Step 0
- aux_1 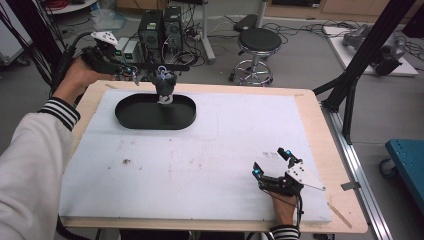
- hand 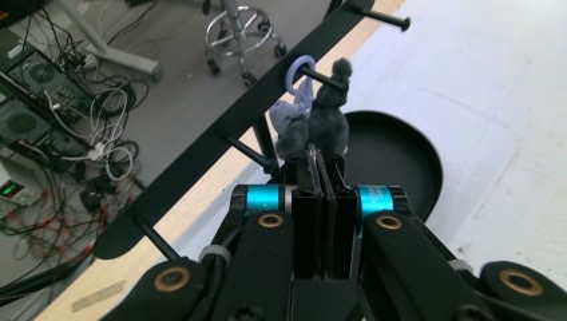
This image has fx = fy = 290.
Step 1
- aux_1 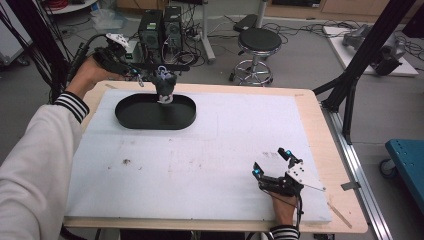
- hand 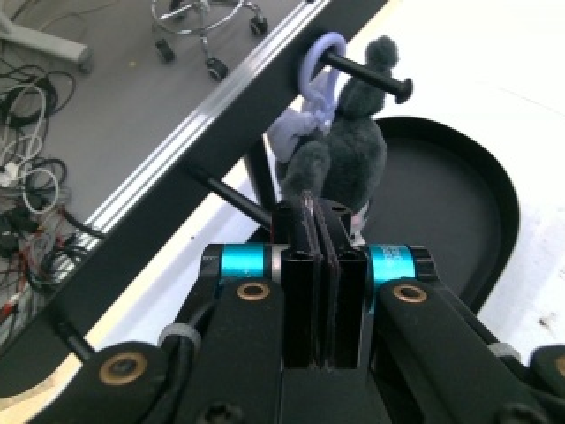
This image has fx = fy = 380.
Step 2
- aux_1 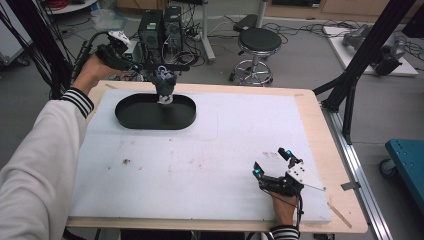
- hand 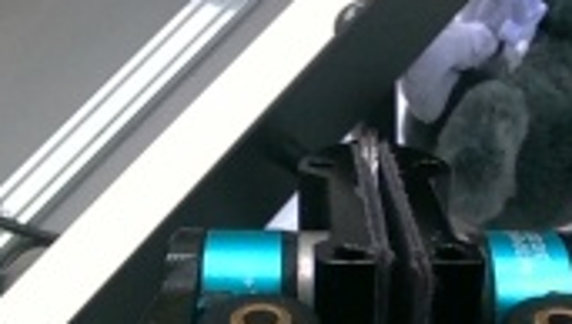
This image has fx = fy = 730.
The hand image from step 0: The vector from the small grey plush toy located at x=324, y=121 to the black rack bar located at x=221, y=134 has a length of 9.2 centimetres.
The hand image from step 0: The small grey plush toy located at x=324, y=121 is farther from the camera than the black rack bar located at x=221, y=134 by 5.9 centimetres.
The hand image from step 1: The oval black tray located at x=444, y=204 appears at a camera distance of 30.7 centimetres.
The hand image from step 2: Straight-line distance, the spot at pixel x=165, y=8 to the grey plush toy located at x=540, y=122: 109.9 centimetres.
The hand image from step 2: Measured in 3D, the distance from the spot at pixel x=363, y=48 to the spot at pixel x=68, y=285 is 25.8 centimetres.
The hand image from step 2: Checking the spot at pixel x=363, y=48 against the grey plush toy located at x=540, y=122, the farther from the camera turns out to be the grey plush toy located at x=540, y=122.
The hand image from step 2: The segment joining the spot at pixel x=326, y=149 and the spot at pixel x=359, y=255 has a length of 4.0 centimetres.
